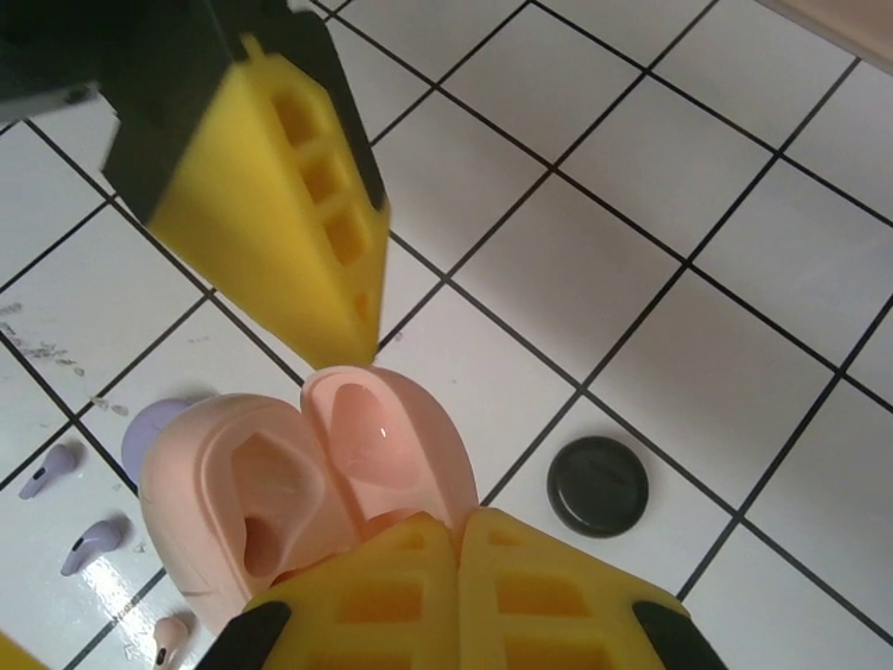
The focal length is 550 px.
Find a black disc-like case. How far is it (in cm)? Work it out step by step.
Pixel: (600, 487)
Endpoints: (597, 436), (597, 538)
Size in the image = 538 - 436 = 102 px
Real size ~ 4.9 cm
Distance = focal length * real size / size in the image = 550 * 4.9 / 102 = 26.4 cm
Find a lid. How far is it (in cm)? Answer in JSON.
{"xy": [376, 440], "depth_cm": 8.7}
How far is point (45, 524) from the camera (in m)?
0.29
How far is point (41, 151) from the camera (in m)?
0.36
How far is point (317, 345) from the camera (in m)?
0.12
